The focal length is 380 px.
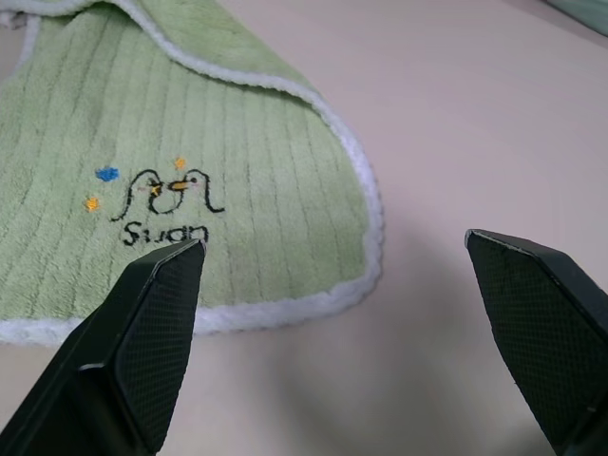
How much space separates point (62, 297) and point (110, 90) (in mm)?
136

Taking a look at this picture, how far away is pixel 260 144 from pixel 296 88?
0.187 feet

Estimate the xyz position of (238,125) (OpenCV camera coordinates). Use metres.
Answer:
(-0.036, -0.061, 0.223)

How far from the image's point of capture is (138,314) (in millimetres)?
63

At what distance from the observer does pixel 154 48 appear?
26.0 centimetres

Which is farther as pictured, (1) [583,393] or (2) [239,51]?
(2) [239,51]

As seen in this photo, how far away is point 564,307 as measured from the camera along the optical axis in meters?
0.065

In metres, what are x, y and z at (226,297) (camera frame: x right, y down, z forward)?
(-0.031, 0.030, 0.159)

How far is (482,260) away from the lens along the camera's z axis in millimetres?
96

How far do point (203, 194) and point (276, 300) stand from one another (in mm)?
69

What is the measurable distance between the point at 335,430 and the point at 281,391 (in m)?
0.024

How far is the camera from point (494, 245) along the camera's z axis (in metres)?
0.089

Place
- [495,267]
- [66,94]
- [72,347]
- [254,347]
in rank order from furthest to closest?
[66,94], [254,347], [495,267], [72,347]

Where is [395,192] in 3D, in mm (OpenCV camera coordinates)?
(52, -19, 204)

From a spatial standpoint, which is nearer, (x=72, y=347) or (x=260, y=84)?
(x=72, y=347)

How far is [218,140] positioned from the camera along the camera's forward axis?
0.214 meters

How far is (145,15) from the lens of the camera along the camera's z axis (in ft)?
0.891

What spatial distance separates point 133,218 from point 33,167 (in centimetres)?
6.4

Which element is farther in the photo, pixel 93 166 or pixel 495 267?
pixel 93 166

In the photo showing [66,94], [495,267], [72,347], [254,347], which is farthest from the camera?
[66,94]

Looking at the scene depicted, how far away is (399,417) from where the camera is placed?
0.137m

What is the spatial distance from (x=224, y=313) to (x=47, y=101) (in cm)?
17.2

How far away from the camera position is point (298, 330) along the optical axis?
0.505 feet
